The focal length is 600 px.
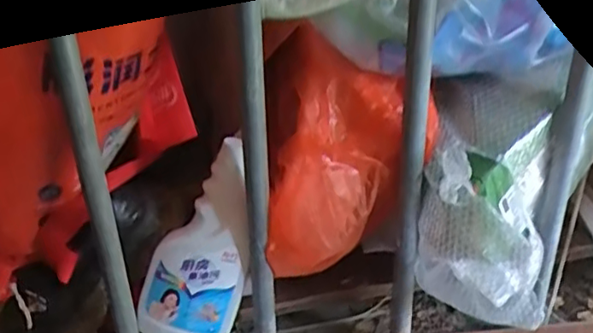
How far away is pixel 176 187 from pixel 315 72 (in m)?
0.199

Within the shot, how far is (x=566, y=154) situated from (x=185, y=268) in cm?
36.7

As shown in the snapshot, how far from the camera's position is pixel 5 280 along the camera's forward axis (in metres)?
0.591

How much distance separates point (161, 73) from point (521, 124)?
1.124 feet

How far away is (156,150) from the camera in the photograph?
63.6 centimetres

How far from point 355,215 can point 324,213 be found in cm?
3.2

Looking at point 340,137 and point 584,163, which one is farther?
point 584,163

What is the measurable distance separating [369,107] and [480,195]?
12.5 centimetres

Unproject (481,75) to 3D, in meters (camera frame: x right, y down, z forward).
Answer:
(0.174, -0.085, 0.566)

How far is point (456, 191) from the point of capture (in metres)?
0.487

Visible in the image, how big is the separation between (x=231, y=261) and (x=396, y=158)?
0.610ft

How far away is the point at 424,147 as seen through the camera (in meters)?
0.530

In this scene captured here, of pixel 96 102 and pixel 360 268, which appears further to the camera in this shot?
pixel 360 268

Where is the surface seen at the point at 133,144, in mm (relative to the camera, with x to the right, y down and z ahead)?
(-165, -22, 610)

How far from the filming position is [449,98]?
22.67 inches

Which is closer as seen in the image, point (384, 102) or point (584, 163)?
point (384, 102)

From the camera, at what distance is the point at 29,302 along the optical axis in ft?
1.949

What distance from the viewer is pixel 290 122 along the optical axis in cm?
55.2

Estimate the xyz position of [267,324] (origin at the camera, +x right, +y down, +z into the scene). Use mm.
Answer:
(-29, 157, 600)

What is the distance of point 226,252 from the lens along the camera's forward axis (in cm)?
57.7

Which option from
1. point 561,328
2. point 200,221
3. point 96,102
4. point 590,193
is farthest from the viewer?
point 590,193

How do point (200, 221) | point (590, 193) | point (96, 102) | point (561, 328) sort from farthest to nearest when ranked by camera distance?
point (590, 193) > point (561, 328) > point (200, 221) > point (96, 102)

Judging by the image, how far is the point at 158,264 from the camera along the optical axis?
1.919 feet
